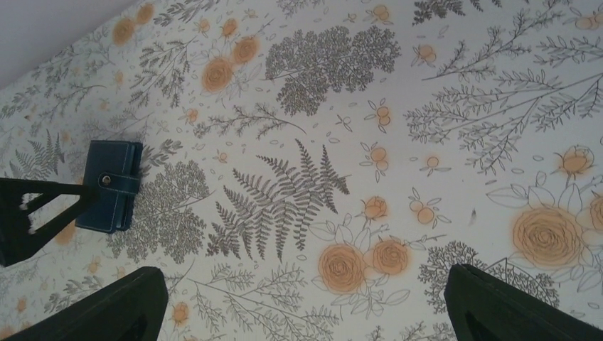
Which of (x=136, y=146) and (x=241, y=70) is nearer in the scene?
(x=241, y=70)

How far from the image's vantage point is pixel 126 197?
0.342m

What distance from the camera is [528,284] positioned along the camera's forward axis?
0.205 m

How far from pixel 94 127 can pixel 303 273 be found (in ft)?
1.103

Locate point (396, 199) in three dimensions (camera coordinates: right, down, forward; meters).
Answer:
(0.075, 0.021, 0.245)

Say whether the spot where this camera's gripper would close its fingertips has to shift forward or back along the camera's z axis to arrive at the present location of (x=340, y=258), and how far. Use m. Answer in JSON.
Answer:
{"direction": "forward", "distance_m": 0.159}

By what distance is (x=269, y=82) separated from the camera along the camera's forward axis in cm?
30.6

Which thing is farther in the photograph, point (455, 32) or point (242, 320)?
point (242, 320)

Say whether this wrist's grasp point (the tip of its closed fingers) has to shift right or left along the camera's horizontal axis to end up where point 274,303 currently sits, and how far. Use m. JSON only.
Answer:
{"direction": "left", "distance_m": 0.027}

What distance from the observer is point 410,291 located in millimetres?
231

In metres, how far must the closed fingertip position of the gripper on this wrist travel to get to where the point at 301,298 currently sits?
0.181

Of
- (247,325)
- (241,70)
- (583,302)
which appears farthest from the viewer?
(241,70)

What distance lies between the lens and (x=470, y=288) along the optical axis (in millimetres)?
83

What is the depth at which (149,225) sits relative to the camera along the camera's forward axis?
335 millimetres

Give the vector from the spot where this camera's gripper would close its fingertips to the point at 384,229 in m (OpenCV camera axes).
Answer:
(0.064, 0.011, 0.150)

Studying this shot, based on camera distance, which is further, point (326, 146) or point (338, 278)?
point (326, 146)

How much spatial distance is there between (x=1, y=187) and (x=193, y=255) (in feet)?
0.524

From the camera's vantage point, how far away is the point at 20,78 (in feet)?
1.563

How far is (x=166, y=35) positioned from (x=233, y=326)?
33.9 cm

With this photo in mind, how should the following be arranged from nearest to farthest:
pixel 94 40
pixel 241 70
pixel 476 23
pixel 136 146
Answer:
pixel 476 23
pixel 241 70
pixel 136 146
pixel 94 40

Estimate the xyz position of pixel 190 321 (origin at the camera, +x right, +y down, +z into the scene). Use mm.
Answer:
(-111, 146, 298)

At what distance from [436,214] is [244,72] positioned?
230 millimetres

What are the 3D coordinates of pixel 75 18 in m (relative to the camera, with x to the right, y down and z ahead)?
(-0.310, -0.211, 0.411)

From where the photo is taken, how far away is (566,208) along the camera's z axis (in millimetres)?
204

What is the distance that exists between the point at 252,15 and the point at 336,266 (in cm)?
27.1

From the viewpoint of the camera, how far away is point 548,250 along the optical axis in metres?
0.204

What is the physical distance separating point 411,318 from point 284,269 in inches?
4.32
